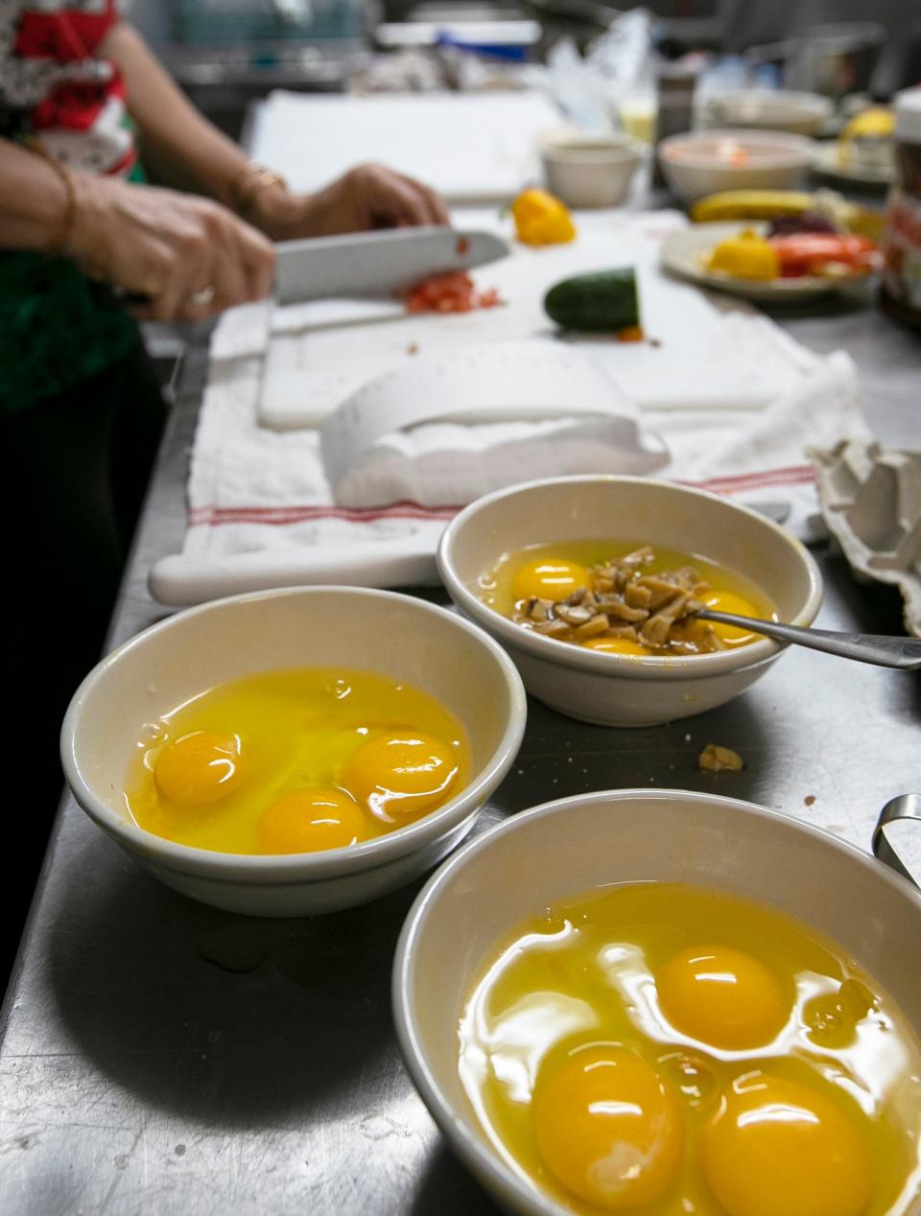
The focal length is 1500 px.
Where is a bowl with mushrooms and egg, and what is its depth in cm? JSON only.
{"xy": [625, 594], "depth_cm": 58.9}
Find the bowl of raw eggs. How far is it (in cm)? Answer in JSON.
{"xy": [295, 744], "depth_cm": 52.9}
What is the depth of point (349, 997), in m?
0.470
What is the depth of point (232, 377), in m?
0.868
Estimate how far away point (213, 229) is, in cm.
84.4
